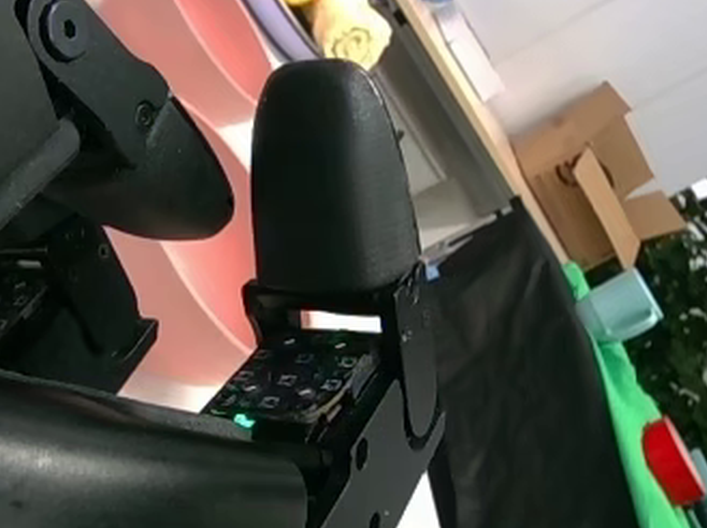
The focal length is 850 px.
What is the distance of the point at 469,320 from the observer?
113.4 centimetres

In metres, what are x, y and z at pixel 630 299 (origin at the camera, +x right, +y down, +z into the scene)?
(0.356, 0.046, 1.103)

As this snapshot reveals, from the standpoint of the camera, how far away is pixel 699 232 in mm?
4018

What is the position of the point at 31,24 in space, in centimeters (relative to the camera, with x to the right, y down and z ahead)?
(-3.2, -2.4, 8.4)

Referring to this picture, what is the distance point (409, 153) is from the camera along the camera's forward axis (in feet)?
6.665

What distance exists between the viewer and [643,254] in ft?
12.876

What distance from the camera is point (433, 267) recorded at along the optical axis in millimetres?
1205

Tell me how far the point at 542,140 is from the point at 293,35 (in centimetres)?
162.5

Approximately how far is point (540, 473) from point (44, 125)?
0.970 meters

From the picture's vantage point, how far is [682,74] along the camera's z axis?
7.762ft

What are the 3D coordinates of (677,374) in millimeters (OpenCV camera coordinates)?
(1407, 481, 3721)

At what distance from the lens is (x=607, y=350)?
1118mm

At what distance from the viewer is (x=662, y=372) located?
3776 millimetres

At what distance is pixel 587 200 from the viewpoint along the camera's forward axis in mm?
2205
